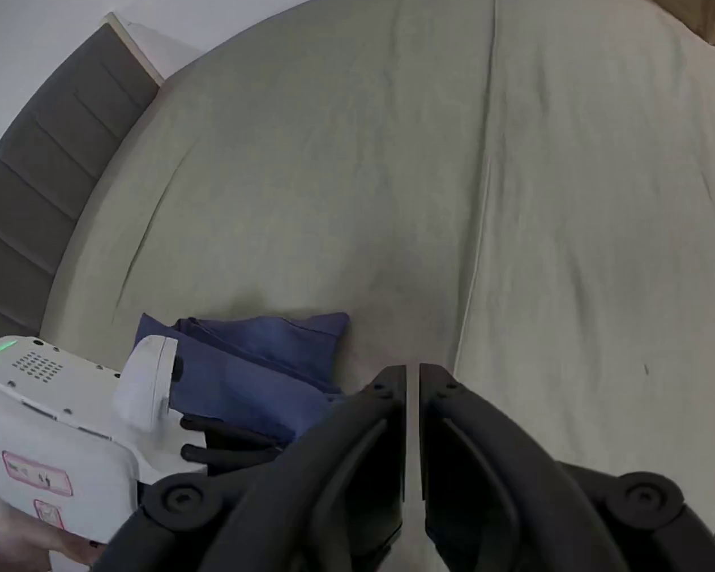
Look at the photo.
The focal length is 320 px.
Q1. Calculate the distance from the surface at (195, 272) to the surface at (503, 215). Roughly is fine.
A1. 13 inches

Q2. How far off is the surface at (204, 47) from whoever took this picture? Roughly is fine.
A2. 34 inches

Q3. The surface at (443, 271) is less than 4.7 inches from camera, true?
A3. No

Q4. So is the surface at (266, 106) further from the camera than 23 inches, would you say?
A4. No

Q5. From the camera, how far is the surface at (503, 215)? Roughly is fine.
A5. 9 inches

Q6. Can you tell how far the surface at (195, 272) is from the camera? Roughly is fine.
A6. 14 inches

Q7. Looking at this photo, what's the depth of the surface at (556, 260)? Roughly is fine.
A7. 8 inches

